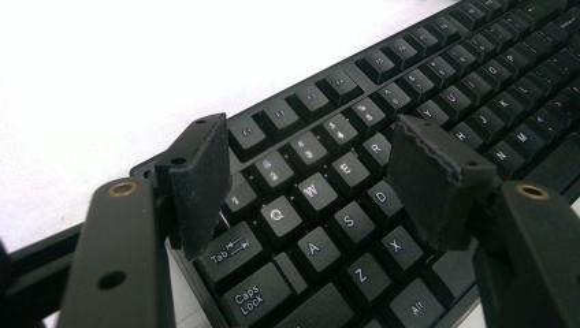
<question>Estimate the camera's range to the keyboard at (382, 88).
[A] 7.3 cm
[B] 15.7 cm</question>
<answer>[B]</answer>
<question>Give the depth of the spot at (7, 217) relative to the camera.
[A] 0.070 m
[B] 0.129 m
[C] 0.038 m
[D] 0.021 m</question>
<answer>[B]</answer>
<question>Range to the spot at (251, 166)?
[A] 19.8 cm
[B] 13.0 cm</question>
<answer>[B]</answer>
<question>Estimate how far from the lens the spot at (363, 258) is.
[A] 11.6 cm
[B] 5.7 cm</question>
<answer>[A]</answer>
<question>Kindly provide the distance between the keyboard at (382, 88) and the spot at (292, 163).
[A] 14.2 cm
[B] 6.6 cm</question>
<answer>[B]</answer>
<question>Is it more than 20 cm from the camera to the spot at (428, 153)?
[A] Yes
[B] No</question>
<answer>[B]</answer>
